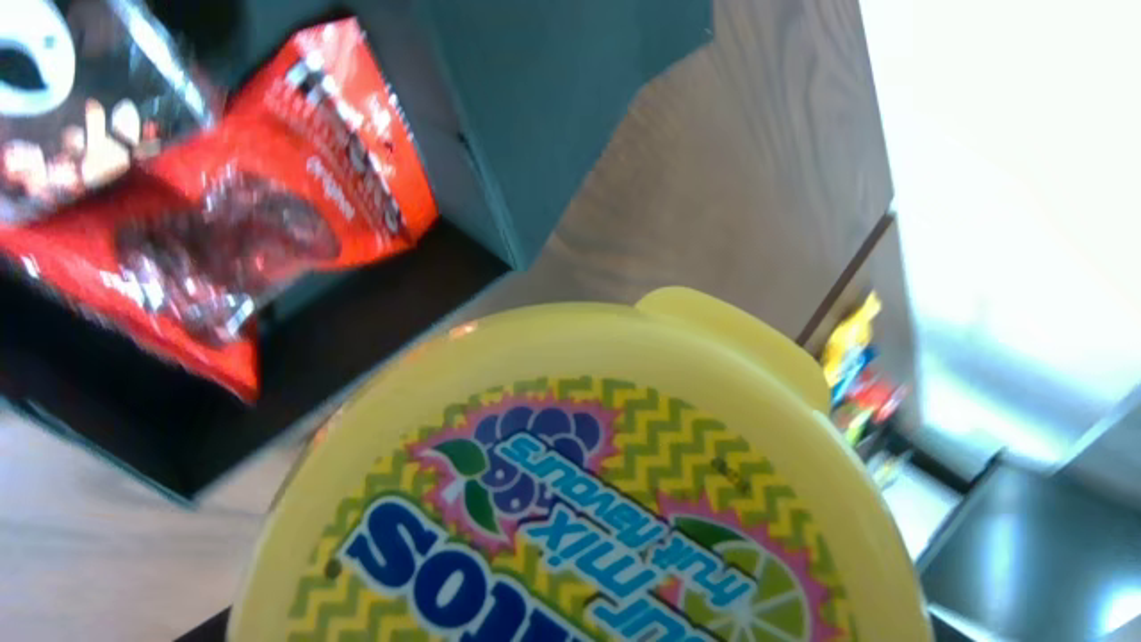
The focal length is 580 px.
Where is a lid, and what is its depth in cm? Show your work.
Location: (583, 480)
Edge pixels: (299, 466), (859, 464)
Apparent size = √((859 − 299)² + (466 − 464)²) = 560 px
Physical size ≈ 6.5 cm
Distance = focal length × physical size ÷ apparent size = 580 × 6.5 ÷ 560 = 6.7 cm
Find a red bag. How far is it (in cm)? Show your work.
Location: (291, 195)
Edge pixels: (111, 324), (407, 130)
Apparent size = √((407 − 111)² + (324 − 130)²) = 354 px
Physical size ≈ 14.4 cm
Distance = focal length × physical size ÷ apparent size = 580 × 14.4 ÷ 354 = 23.6 cm
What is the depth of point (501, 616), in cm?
6.1
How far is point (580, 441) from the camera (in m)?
0.066
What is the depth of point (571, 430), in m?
0.067
